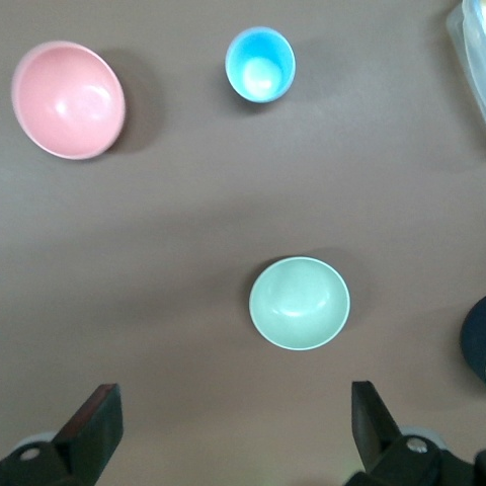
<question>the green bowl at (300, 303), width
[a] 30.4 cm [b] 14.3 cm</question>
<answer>[b] 14.3 cm</answer>
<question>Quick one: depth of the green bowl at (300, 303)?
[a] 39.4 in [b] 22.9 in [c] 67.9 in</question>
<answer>[b] 22.9 in</answer>
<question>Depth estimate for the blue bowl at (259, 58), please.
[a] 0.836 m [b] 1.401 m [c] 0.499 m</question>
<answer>[c] 0.499 m</answer>
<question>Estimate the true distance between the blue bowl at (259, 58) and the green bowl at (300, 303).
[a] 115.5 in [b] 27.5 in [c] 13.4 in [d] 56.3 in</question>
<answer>[c] 13.4 in</answer>
